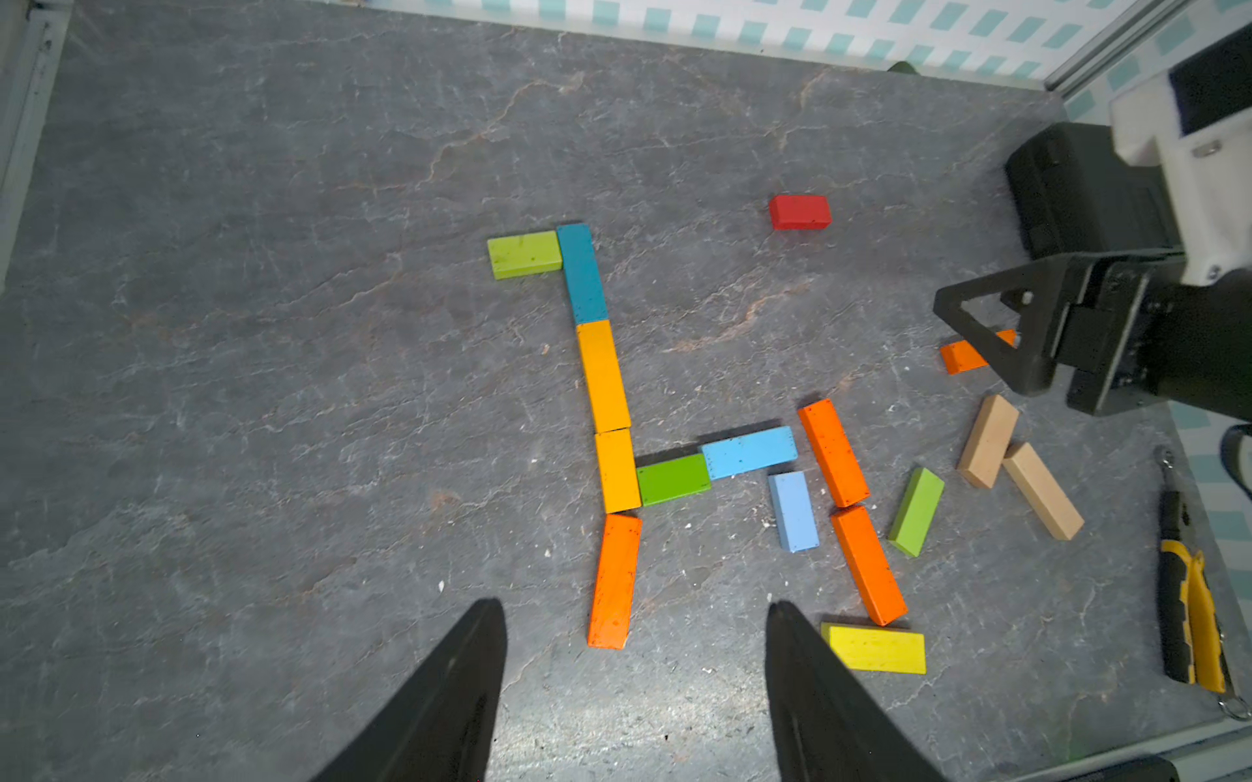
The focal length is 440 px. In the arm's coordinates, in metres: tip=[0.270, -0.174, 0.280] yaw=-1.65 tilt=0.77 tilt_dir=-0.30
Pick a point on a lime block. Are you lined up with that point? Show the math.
Lime block: pixel (523, 255)
Going straight down, the gripper lands at: (562, 543)
Offset right in the image ≈ -0.043 m
Offset up in the image ≈ 0.225 m
Image right, in the arm's axes = (cos(yaw), sin(yaw)) = (cos(-1.65), sin(-1.65)) = (-0.079, -0.997)
Image up, in the arm's axes = (-sin(yaw), cos(yaw)) = (0.997, -0.079)
Move = offset right × image right + offset up × image up = -0.043 × (-0.079, -0.997) + 0.225 × (0.997, -0.079) = (0.228, 0.025) m
Target = tip + move = (0.270, -0.174) + (0.228, 0.025) = (0.498, -0.149) m
Distance to move = √(0.228² + 0.025²) = 0.229 m
Lined up (within 0.02 m)? 0.229 ≥ 0.02, so no
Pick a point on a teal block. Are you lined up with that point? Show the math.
Teal block: pixel (581, 275)
Going straight down, the gripper lands at: (562, 543)
Offset right in the image ≈ 0.008 m
Offset up in the image ≈ 0.212 m
Image right, in the arm's axes = (cos(yaw), sin(yaw)) = (cos(-1.65), sin(-1.65)) = (-0.079, -0.997)
Image up, in the arm's axes = (-sin(yaw), cos(yaw)) = (0.997, -0.079)
Move = offset right × image right + offset up × image up = 0.008 × (-0.079, -0.997) + 0.212 × (0.997, -0.079) = (0.211, -0.025) m
Target = tip + move = (0.270, -0.174) + (0.211, -0.025) = (0.481, -0.199) m
Distance to move = √(0.211² + (-0.025)²) = 0.212 m
Lined up (within 0.02 m)? 0.212 ≥ 0.02, so no
